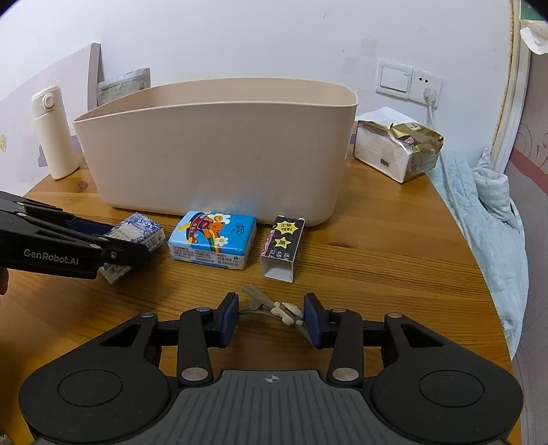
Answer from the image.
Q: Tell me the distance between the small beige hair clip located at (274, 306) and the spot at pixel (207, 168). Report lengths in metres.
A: 0.120
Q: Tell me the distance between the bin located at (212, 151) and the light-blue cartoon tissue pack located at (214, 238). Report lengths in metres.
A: 0.068
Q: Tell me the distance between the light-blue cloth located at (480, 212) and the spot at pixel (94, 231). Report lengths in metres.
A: 0.543
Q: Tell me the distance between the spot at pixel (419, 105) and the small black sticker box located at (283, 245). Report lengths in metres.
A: 0.590
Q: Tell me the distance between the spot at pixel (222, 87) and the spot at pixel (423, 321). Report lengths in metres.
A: 0.380
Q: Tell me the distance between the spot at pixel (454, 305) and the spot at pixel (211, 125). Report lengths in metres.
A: 0.242
